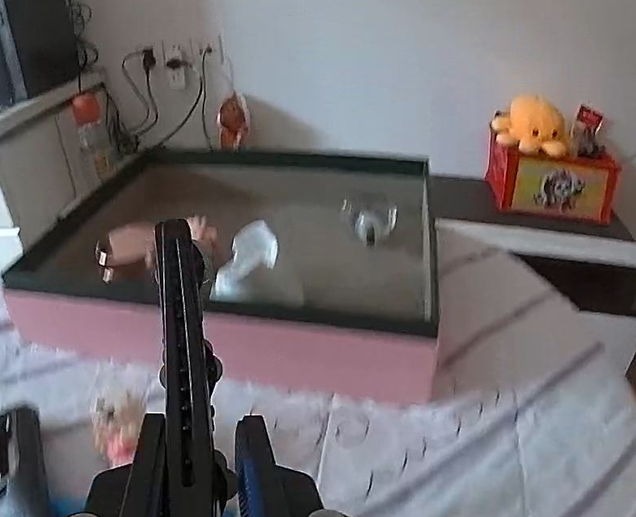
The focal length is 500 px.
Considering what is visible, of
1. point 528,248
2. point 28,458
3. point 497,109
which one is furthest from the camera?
point 497,109

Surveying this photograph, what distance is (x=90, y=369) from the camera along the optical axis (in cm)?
28.8

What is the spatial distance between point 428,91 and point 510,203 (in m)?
0.355

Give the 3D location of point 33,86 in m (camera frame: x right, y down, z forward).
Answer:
(-0.681, -0.453, 1.049)

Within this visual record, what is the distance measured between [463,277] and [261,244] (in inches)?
6.28

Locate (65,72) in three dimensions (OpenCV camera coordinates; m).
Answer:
(-0.654, -0.527, 1.165)

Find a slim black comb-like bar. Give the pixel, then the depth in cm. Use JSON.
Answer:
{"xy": [183, 375], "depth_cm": 10.9}

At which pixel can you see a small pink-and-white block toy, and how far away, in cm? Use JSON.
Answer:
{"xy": [117, 424], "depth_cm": 21.0}

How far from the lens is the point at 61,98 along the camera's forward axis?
1.111 m

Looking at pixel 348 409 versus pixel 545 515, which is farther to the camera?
pixel 348 409

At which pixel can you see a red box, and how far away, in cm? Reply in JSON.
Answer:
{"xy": [553, 181], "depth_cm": 111.0}

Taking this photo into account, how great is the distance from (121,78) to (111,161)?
295 mm

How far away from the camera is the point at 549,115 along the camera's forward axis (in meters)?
1.055

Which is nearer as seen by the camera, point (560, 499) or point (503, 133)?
point (560, 499)

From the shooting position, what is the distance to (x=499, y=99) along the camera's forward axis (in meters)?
1.233

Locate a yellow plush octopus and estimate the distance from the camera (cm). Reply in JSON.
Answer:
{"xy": [533, 125], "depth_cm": 106.8}

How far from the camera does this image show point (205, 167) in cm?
47.0

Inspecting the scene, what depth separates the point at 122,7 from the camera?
1.204 metres

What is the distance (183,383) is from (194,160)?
0.392 meters

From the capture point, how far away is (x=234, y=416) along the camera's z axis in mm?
260

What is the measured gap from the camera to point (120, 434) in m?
0.208
